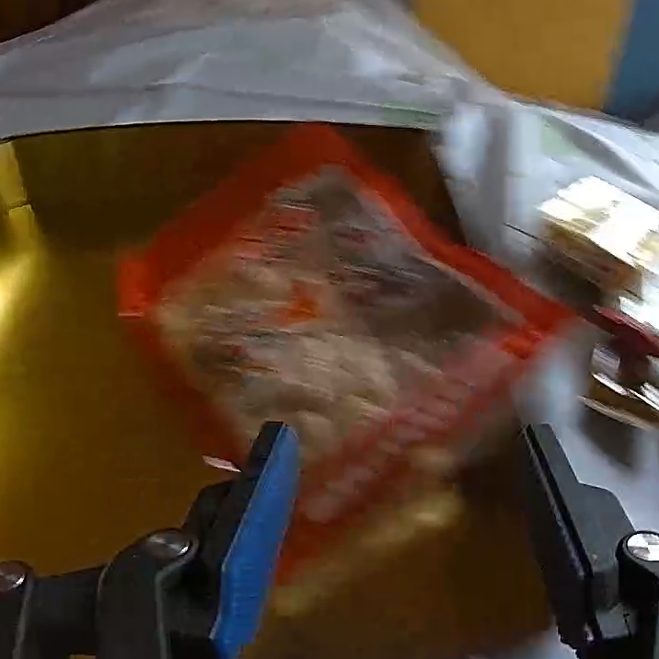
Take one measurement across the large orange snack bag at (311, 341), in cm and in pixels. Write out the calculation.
Actual span ≈ 13.2 cm
Edge pixels: (192, 426), (453, 242)
Span in the image = √((453 − 192)² + (426 − 242)²) = 319 px
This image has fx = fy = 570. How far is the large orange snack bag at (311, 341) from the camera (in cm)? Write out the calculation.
Depth = focal length × actual span ÷ span in the image = 570 × 13.2 ÷ 319 = 23.6 cm
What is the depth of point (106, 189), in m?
0.312
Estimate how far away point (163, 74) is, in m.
0.448
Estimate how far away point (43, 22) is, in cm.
101.9
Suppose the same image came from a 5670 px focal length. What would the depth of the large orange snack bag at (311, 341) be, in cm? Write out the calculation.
Depth = focal length × actual span ÷ span in the image = 5670 × 13.2 ÷ 319 = 234.6 cm
